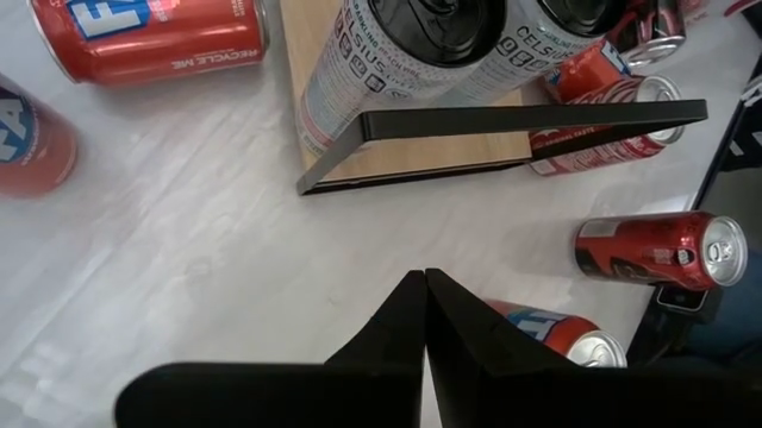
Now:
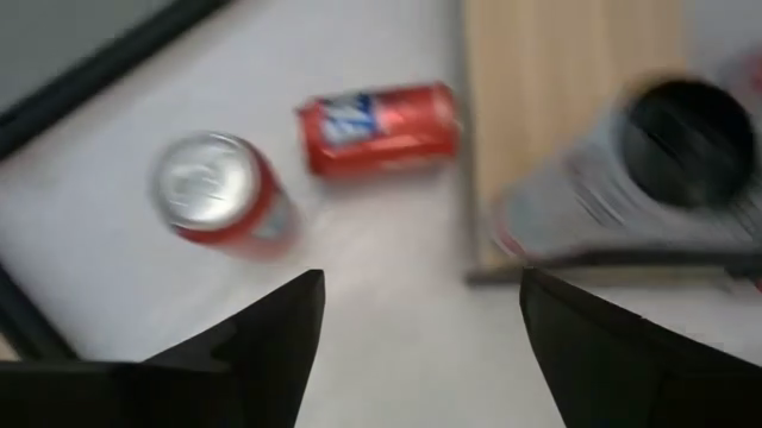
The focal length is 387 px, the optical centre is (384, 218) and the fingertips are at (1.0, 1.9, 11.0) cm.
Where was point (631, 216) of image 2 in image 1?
[402, 78]
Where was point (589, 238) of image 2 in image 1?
[370, 110]
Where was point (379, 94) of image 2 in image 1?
out of view
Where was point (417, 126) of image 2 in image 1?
[204, 10]
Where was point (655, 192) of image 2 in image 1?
[408, 45]
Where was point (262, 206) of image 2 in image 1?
out of view
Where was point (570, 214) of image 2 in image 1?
[348, 85]
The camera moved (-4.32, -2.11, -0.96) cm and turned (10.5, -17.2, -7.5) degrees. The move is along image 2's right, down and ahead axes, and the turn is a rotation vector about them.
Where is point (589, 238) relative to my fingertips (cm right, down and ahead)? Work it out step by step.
Same point in image 1: (370, 110)
Lens distortion: small
With the camera's turn undone = (370, 110) rotated by (-10.5, 17.2, 7.5) degrees = (497, 188)
Shift in x = 497 - 589 = -92 px
Pixels from centre = 497 - 384 = 113 px
Depth = (focal length * move right - pixels from centre * move ahead) / shift = (387 * (-4.32) - 113 * (-0.96)) / (-92) = (-1671.84 - (-108.48)) / (-92) = -1563.36 / (-92) = 17.0 cm
Right of the camera = (x - centre x) * depth / focal length = (589 - 384) * 17.0 / 387 = 9.0 cm
Down from the camera = (y - centre y) * depth / focal length = (238 - 218) * 17.0 / 387 = 0.9 cm
Offset = (right, down, depth) - fingertips = (9.0, 0.9, 17.0) - (1.0, 1.9, 11.0) = (8.0, -1.0, 6.0) cm
If I closed now, would that point be between the fingertips? no
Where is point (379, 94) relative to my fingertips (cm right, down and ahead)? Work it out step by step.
Same point in image 1: out of view, so can't triangulate
Depth ≈ 28.7 cm
Right of the camera = (x - centre x) * depth / focal length = (379 - 384) * 28.7 / 387 = -0.4 cm
Down from the camera = (y - centre y) * depth / focal length = (94 - 218) * 28.7 / 387 = -9.2 cm
Offset = (right, down, depth) - fingertips = (-0.4, -9.2, 28.7) - (1.0, 1.9, 11.0) = (-1.4, -11.1, 17.7) cm
If I closed now, would that point be between the fingertips? no
